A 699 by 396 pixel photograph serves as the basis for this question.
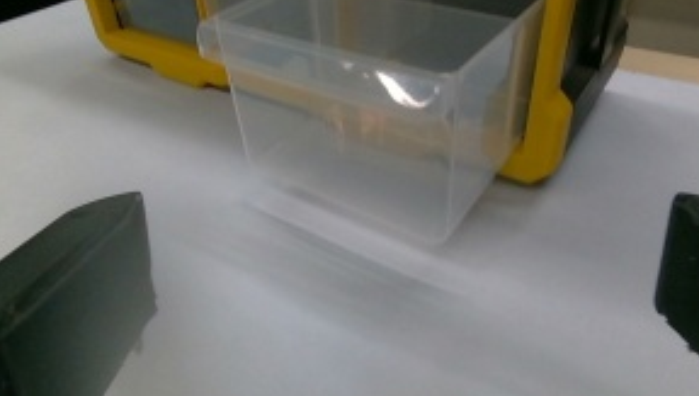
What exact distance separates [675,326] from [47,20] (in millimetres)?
631

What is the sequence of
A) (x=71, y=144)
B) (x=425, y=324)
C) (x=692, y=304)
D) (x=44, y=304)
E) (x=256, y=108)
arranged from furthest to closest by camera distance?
(x=71, y=144), (x=256, y=108), (x=425, y=324), (x=692, y=304), (x=44, y=304)

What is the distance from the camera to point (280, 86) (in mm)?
225

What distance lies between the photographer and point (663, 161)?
0.985ft

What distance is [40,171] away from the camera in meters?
0.325

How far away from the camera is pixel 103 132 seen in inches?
14.13

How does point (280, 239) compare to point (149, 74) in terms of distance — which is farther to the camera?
point (149, 74)

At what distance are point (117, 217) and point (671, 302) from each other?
0.301ft

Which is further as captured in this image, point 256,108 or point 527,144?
point 527,144

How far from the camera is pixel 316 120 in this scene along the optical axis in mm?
226

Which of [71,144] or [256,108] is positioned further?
[71,144]

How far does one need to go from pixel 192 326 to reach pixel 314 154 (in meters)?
0.091

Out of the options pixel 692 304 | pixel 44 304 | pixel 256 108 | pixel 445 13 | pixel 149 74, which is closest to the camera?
pixel 44 304

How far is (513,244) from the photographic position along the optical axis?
0.838ft

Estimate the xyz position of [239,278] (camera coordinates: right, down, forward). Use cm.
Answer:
(-5.1, 3.7, 24.7)

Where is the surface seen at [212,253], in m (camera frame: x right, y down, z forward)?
(-0.067, 0.027, 0.260)

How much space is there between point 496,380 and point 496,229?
0.086 metres

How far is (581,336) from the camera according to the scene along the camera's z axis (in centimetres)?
21.1

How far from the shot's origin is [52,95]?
407mm

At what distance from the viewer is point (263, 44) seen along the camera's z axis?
206 millimetres

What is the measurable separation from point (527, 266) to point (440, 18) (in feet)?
0.431

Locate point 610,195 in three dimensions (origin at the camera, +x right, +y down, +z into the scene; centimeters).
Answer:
(14.0, -0.1, 28.0)

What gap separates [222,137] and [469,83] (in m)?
0.203
